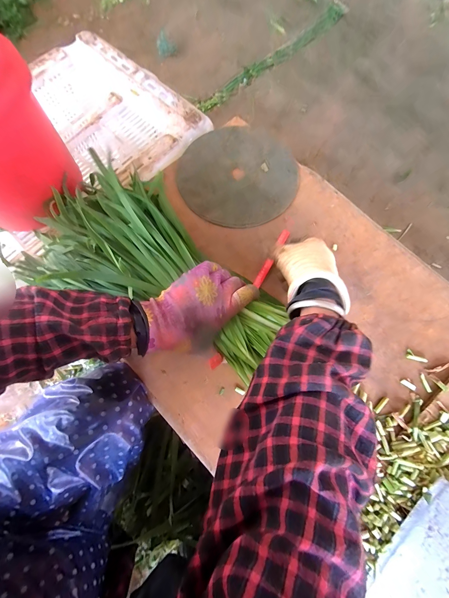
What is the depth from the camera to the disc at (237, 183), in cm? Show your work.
Edges: (175, 177), (299, 177)
Physical size across the line of sight ≈ 22.1 cm
Apparent size = 299 - 175 = 124 px
Focal length ≈ 250 px
Depth = focal length * physical size / apparent size = 250 * 22.1 / 124 = 44.6 cm
